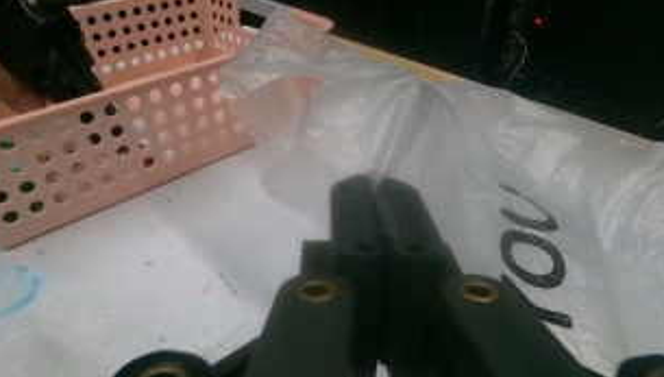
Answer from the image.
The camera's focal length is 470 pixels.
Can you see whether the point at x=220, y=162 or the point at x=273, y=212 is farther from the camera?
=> point at x=220, y=162
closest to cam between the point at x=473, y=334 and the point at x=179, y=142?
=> point at x=473, y=334
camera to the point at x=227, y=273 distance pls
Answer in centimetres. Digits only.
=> 27.3
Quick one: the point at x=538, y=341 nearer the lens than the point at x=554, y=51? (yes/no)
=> yes
